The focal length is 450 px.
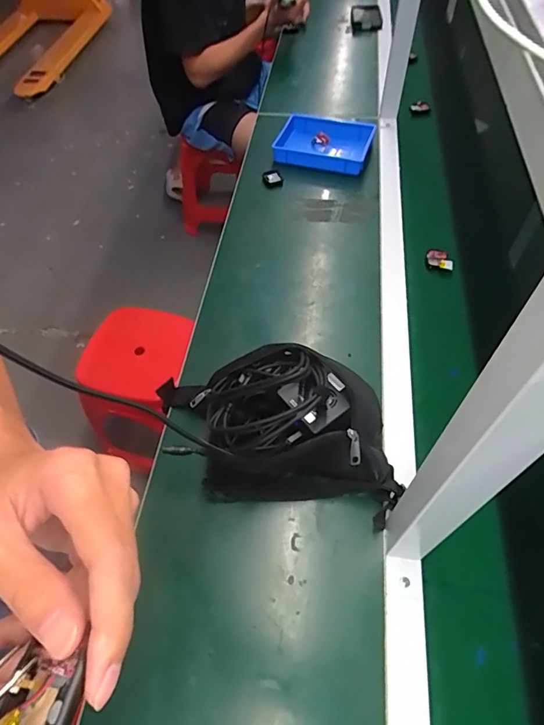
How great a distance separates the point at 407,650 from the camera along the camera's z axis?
0.46 meters

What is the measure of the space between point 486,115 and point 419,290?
117.2 centimetres

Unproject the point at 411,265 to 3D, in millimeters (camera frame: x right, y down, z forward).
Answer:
(246, -172, 790)

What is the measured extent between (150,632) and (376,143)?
3.253ft

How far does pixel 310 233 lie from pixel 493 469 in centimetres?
63.6

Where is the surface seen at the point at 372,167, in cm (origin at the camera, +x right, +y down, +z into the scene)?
(20.9, -40.5, 92.9)

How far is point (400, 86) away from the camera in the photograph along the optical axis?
97.9cm

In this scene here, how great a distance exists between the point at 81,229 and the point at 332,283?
4.982 ft

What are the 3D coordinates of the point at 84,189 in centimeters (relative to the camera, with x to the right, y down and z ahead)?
(-85.1, -78.8, 203.6)

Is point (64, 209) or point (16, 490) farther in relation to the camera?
point (64, 209)

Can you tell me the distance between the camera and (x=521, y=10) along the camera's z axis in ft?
1.24

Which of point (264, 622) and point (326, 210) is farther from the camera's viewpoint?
point (326, 210)

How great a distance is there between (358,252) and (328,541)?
0.49 m

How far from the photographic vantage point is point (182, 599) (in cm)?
49.3

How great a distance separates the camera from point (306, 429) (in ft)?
1.72

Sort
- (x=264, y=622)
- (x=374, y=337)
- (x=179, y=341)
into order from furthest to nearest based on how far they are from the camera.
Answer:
(x=179, y=341)
(x=374, y=337)
(x=264, y=622)

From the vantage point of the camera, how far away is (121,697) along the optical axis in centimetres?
44.1

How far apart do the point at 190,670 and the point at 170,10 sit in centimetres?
151.6

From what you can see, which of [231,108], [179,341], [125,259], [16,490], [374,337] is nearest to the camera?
[16,490]

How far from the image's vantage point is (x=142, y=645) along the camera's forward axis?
1.530ft

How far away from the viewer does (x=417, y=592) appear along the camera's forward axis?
489 millimetres

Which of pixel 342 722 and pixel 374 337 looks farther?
pixel 374 337

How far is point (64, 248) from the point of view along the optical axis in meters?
1.88
